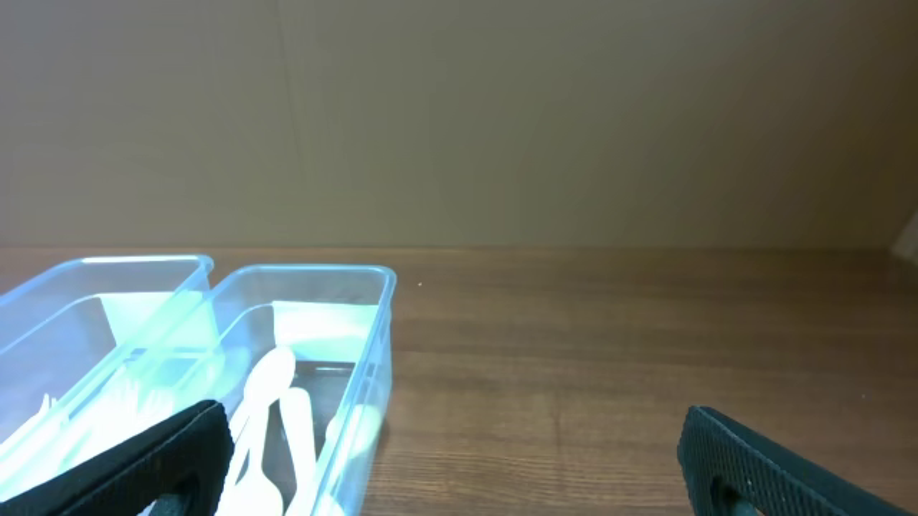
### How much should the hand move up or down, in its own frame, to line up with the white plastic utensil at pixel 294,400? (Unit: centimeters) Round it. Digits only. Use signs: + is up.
-17

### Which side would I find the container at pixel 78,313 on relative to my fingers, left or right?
left

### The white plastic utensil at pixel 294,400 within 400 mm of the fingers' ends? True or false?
True.

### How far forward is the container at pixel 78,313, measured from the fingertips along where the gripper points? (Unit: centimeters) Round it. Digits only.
26

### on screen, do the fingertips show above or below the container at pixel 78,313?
Below.

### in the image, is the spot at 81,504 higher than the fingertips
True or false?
False.

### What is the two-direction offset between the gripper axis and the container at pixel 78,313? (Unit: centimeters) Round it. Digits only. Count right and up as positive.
(-32, -13)

